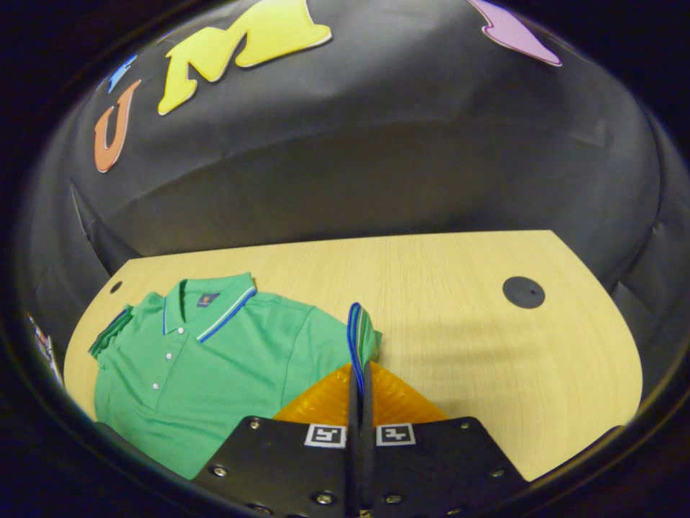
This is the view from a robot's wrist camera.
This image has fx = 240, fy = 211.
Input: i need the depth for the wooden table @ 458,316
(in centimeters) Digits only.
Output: 19.0
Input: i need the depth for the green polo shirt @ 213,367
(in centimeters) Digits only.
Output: 18.0
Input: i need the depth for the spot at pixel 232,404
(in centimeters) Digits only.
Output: 14.2
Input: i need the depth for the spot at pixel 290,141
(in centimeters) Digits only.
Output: 26.5
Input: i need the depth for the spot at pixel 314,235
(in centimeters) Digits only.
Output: 37.4
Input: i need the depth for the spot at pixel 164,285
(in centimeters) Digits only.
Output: 33.9
